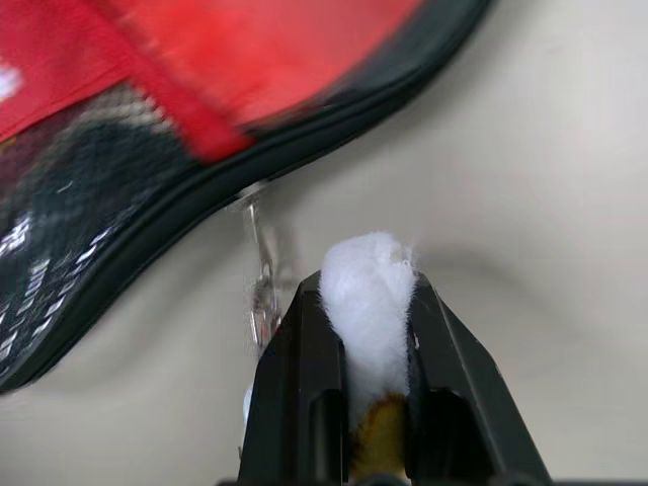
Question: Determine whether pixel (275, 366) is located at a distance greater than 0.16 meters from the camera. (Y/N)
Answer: N.

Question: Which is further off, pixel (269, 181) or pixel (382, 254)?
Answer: pixel (269, 181)

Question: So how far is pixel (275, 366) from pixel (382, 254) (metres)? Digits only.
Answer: 0.030

